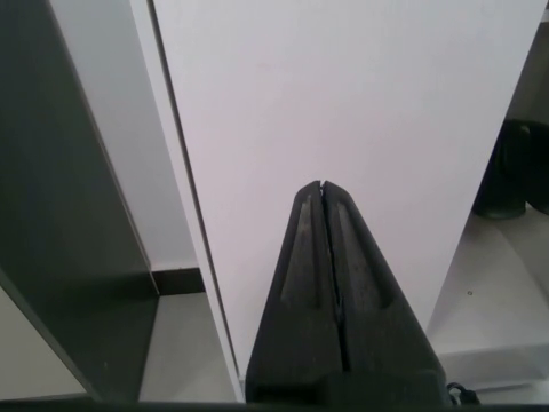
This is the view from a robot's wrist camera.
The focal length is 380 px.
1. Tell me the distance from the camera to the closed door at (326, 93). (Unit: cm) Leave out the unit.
25.3
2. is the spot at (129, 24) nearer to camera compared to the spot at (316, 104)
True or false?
False.
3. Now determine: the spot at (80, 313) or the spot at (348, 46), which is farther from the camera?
spot at (80, 313)
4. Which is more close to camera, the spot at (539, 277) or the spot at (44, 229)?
spot at (44, 229)
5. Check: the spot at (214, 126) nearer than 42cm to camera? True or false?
True.
